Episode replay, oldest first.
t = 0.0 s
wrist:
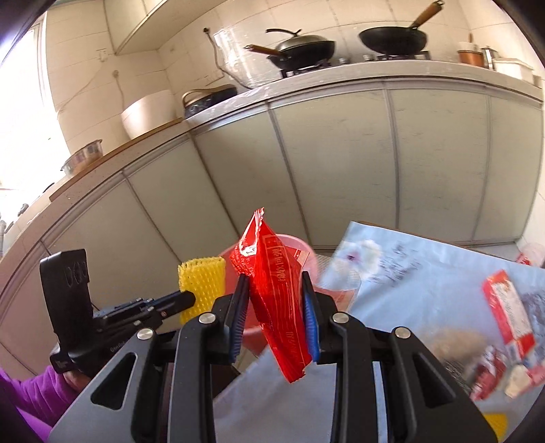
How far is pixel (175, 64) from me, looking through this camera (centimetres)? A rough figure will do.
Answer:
111
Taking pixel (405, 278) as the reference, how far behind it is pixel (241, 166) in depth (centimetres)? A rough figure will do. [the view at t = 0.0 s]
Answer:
59
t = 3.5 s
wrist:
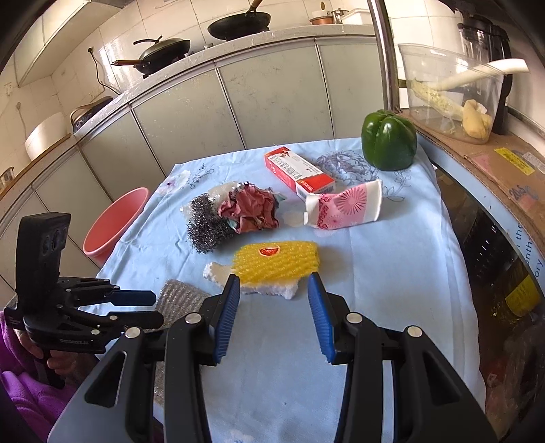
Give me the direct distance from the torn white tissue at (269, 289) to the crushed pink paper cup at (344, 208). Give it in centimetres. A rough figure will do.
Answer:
11
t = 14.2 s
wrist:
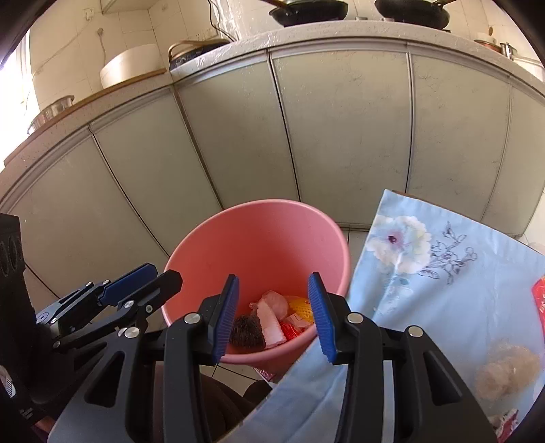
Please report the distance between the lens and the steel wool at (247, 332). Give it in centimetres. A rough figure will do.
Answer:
31
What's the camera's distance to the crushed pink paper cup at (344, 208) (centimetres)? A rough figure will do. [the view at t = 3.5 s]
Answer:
21
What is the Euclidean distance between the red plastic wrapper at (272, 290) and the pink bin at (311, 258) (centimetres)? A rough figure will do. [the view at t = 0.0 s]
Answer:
25
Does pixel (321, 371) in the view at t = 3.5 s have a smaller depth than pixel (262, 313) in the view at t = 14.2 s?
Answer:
Yep.
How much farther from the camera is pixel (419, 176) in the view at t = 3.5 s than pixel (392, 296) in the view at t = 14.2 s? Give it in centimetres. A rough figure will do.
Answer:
8
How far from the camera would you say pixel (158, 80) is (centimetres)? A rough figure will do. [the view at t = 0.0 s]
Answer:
113
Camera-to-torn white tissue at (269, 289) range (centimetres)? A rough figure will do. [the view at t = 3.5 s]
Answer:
19
